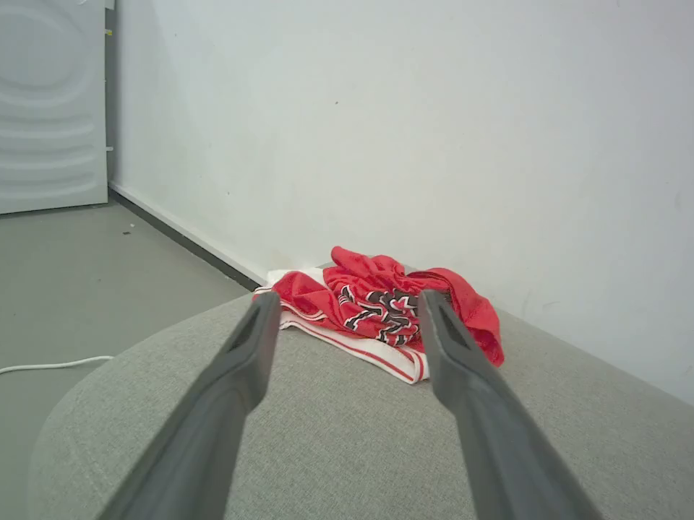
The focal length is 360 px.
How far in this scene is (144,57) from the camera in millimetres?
1145

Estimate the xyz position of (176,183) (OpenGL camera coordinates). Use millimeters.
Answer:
(-572, 257, -1206)

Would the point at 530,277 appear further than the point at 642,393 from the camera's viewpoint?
Yes

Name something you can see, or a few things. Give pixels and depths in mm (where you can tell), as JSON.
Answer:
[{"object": "white cable", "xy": [2, 370]}, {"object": "garment", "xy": [363, 303], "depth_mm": 364}, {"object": "white appliance", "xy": [16, 108], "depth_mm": 1040}]

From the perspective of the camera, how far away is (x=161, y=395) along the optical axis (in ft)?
0.943

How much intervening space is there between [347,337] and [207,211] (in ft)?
3.025

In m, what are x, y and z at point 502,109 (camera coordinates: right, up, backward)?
(0.268, 0.261, -0.598)

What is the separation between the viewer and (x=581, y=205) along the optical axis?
56.6 centimetres

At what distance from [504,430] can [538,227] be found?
63.7 centimetres

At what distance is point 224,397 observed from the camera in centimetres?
7.0

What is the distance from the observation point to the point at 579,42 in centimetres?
51.4

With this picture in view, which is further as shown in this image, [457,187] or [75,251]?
[75,251]

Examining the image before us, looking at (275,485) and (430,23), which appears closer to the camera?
(275,485)

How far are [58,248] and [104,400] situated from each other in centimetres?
111.9

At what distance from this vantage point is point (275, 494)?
23.2 cm

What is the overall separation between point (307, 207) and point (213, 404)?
85.3 centimetres

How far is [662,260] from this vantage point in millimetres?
519

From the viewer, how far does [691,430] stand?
13.87 inches
